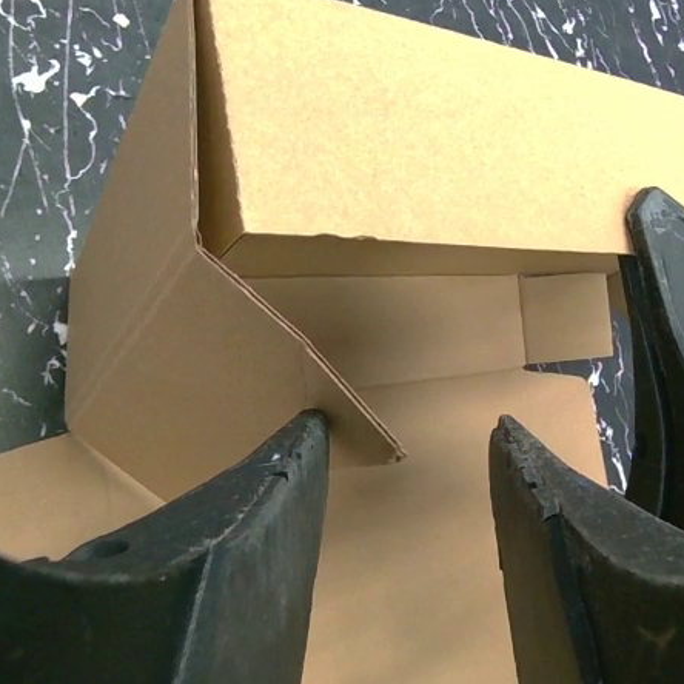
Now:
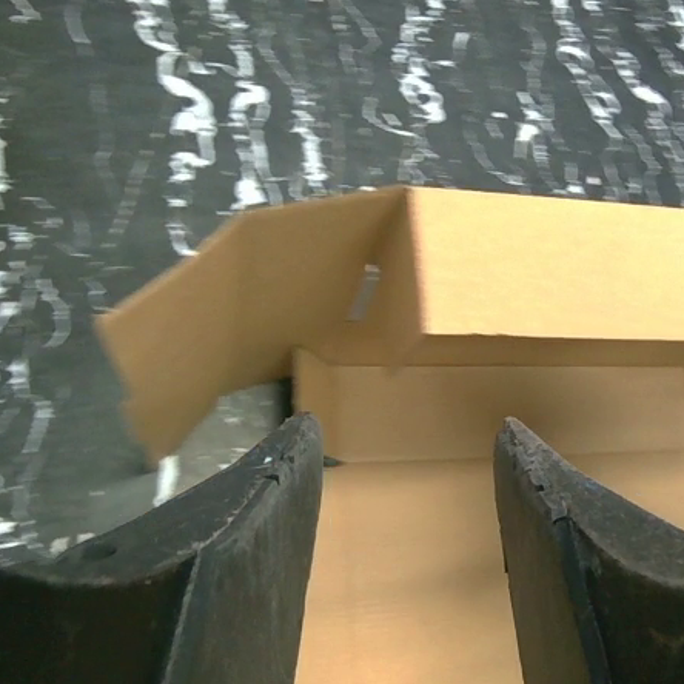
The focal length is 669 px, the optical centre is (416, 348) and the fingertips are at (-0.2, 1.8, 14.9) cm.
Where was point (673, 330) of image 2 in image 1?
[582, 238]
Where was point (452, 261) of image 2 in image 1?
[282, 107]
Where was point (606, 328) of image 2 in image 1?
[502, 233]
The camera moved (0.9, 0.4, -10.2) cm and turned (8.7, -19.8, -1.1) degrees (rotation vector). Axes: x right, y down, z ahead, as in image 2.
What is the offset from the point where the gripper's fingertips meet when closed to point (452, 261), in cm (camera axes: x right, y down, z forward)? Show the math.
In image 1: (282, 107)
Lens distortion: small
With the camera's turn undone = (282, 107) rotated by (-8.7, 19.8, 1.1) degrees = (520, 219)
Disparity in x = 520 − 452 = 68 px
Pixels from centre = 520 − 416 = 104 px
Depth = (focal length × move right − pixels from centre × move ahead) / disparity = (669 × 0.9 − 104 × (-10.2)) / 68 = (602.1 − (-1060.8)) / 68 = 1662.9 / 68 = 24.5 cm
Right of the camera = (x − centre x) × depth / focal length = (452 − 416) × 24.5 / 669 = 1.3 cm
Down from the camera = (y − centre y) × depth / focal length = (261 − 348) × 24.5 / 669 = -3.2 cm
From the fingertips = (right, down, depth) − fingertips = (1.3, -3.2, 24.5) − (-0.2, 1.8, 14.9) = (1.5, -5.0, 9.6) cm
Between the fingers? no
